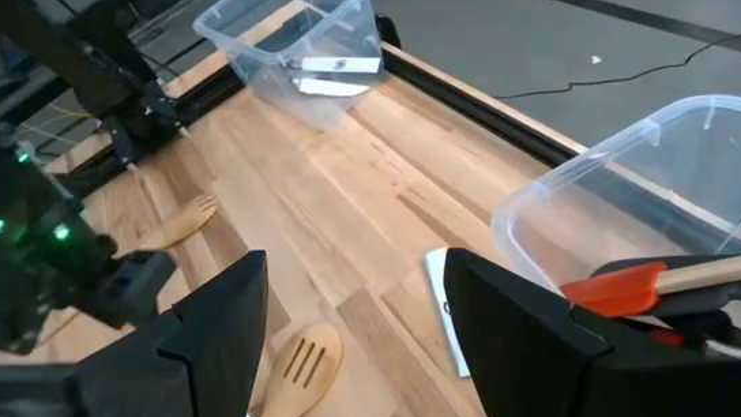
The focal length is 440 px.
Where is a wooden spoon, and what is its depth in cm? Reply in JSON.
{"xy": [308, 360], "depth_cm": 42.6}
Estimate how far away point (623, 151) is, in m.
0.289
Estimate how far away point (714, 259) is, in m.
0.284
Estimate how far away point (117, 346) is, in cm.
6.2
